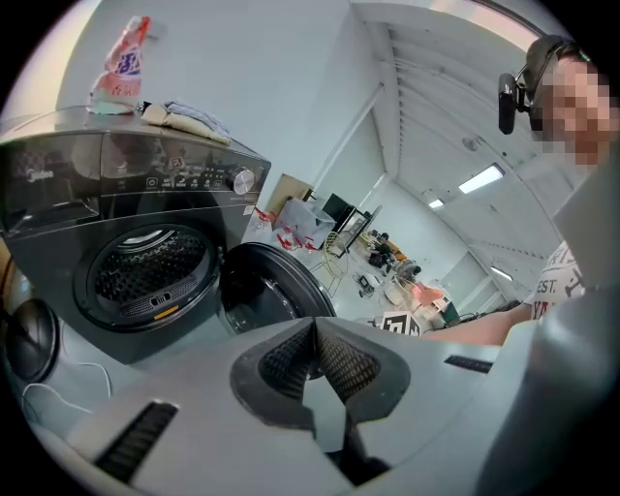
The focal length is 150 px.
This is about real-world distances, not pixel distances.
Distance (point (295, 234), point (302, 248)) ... 18 centimeters.
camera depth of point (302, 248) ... 137 centimeters.
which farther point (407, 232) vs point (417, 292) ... Point (407, 232).
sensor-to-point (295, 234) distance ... 146 centimeters.
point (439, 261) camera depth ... 412 centimeters.
